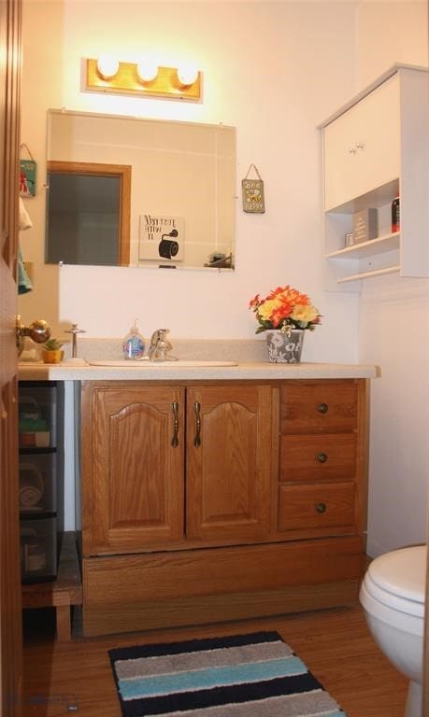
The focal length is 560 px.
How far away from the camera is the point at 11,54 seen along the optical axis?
84 centimetres

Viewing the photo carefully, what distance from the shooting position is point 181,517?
5.74 ft

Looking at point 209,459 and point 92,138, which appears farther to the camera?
point 92,138

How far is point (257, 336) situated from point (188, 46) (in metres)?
1.25

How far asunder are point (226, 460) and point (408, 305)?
94 centimetres

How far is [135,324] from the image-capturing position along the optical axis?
7.48 ft

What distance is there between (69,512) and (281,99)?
196 centimetres

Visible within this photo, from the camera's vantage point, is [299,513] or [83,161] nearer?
[299,513]

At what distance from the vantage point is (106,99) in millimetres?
2254

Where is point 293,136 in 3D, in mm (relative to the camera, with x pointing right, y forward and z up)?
(345, 2445, 975)

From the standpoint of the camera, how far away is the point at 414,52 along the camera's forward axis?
209 centimetres

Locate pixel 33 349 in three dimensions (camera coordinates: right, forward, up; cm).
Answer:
(-69, 212, 3)

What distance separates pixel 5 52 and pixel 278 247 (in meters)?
1.77

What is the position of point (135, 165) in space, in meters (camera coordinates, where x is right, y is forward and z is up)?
(-0.32, 2.27, 0.79)

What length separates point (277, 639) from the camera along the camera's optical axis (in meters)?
1.72

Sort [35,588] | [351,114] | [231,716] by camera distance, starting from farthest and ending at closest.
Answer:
1. [351,114]
2. [35,588]
3. [231,716]

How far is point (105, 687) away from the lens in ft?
4.86

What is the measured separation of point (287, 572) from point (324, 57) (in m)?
2.16

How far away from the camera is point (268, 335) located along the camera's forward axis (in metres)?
2.24

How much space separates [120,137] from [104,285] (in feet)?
1.98

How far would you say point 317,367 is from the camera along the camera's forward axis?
1.88 metres

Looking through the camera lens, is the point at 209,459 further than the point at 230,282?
No

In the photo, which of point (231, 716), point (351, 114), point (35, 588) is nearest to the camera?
point (231, 716)
